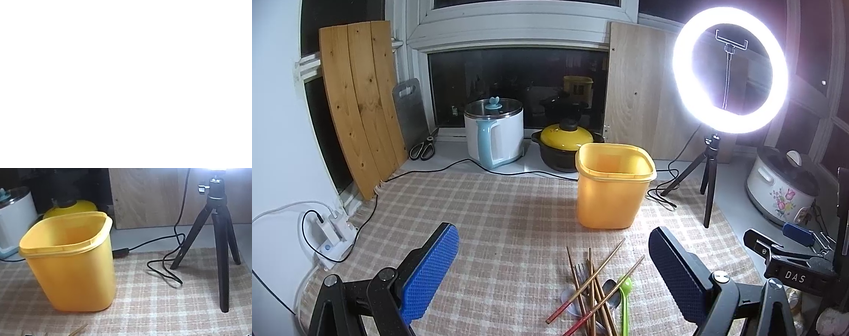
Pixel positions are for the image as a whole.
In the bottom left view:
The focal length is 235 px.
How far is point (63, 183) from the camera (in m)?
0.68
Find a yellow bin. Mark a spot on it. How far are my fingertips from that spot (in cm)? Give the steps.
Where the fingertips would meet: at (144, 333), depth ≈ 12.9 cm
Yellow bin: at (73, 267), depth ≈ 32.2 cm
Forward = object depth − fingertip depth = 32.2 − 12.9 = 19.3 cm
Right of the fingertips ≈ -9.8 cm
Down from the fingertips ≈ -3.8 cm
Distance = √(forward² + right² + down²) = √(19.3² + (-9.8)² + (-3.8)²) = 22.0 cm
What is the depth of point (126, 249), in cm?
50.6
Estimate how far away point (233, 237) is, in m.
0.40
